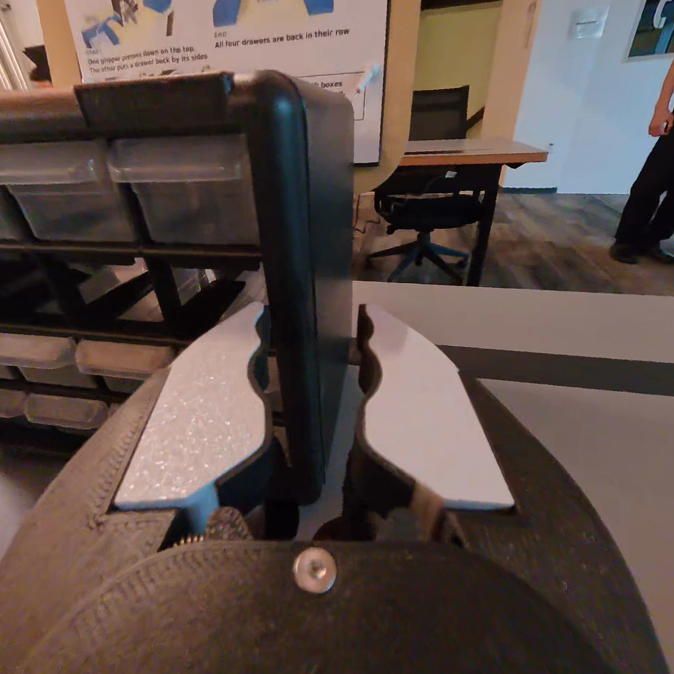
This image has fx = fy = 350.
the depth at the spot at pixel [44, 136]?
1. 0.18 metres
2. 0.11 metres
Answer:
2
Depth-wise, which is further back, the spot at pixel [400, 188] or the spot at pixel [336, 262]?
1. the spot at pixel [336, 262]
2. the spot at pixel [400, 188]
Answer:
2
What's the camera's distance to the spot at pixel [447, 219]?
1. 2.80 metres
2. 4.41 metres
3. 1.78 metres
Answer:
3
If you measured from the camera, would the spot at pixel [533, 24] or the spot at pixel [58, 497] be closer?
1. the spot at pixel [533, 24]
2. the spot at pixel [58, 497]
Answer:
2
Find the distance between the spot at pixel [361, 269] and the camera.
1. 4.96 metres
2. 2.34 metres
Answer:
2
